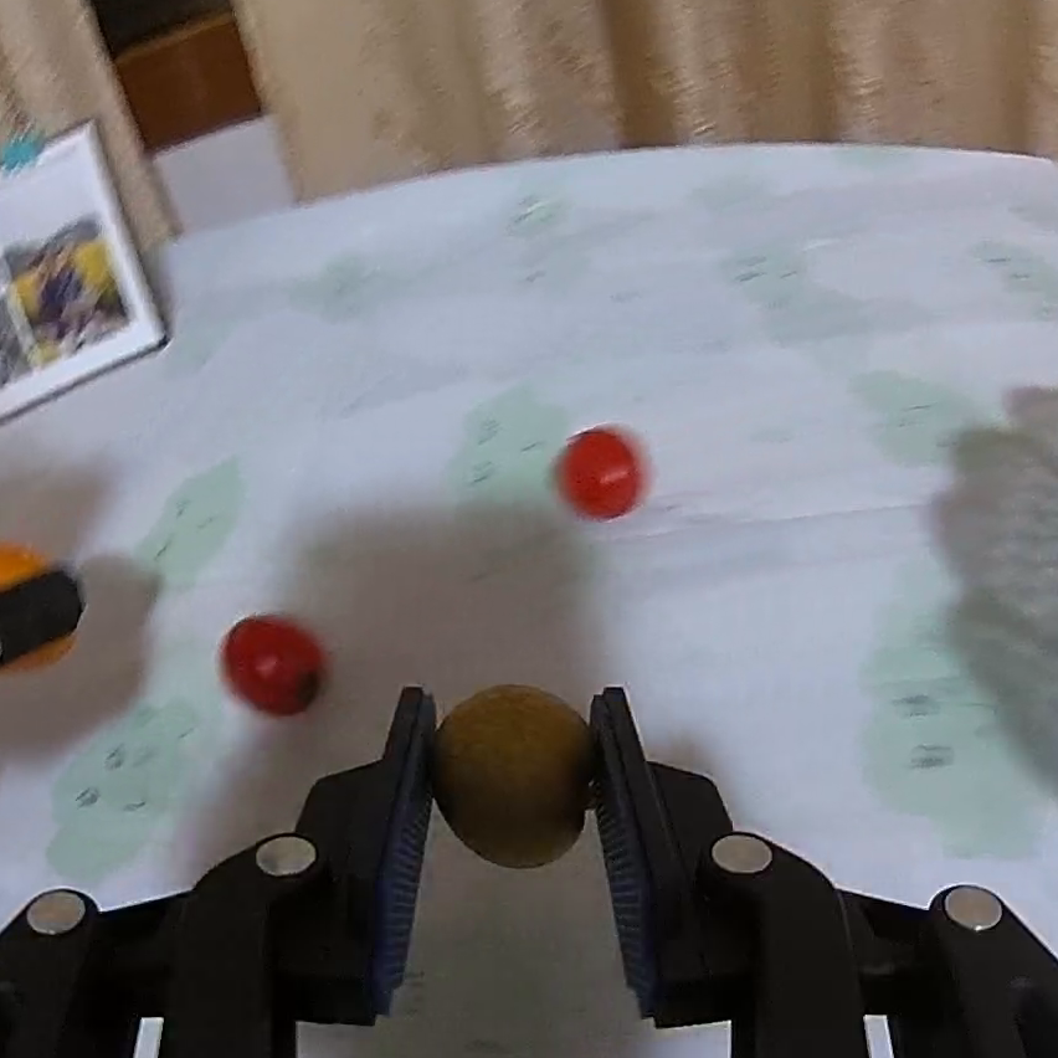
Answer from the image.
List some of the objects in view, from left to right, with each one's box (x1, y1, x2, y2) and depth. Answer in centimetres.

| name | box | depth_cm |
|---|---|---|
| red cherry tomato | [221, 616, 327, 717] | 18.6 |
| red cherry tomato | [556, 427, 646, 520] | 22.1 |

